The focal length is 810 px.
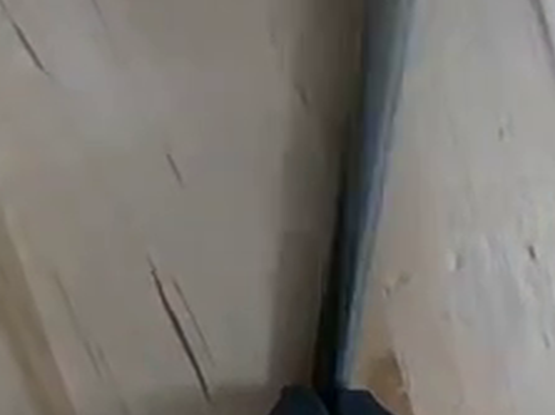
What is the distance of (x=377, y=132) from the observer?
9.1cm

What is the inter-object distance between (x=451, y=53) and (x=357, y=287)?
0.028 meters

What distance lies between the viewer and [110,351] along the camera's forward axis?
3.46 inches

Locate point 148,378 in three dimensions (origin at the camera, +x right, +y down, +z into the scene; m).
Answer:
(-0.014, 0.019, 0.089)

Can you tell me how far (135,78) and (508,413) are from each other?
0.058 meters

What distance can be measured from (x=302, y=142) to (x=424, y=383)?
31mm

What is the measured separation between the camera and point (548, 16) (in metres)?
0.093

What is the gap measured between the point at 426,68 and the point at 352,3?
11 mm

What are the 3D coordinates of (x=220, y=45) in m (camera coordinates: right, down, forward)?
(-0.006, -0.017, 0.088)

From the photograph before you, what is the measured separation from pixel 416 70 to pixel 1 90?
45mm

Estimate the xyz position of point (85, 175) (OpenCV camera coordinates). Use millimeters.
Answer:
(-21, -3, 87)

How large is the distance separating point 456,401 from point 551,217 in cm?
2.4

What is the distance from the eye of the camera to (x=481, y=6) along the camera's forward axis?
9.2 cm

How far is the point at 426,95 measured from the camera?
3.61 inches

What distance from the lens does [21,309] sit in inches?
3.40

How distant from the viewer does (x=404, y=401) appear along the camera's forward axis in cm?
9.3

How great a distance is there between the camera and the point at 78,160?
0.087m

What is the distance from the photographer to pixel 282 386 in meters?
0.091
